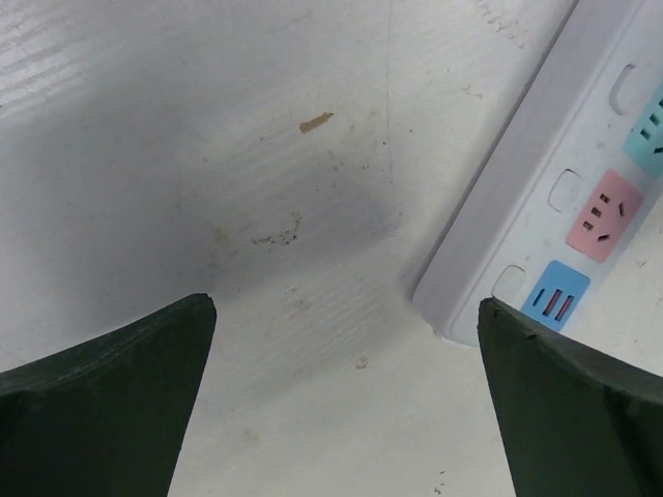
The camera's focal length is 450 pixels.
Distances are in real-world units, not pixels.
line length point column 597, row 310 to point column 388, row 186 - 174 mm
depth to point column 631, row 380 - 76 mm
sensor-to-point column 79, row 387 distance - 82 mm
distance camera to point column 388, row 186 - 172 mm
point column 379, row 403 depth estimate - 219 mm
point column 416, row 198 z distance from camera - 179 mm
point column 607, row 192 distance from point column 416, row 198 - 78 mm
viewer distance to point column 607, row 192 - 175 mm
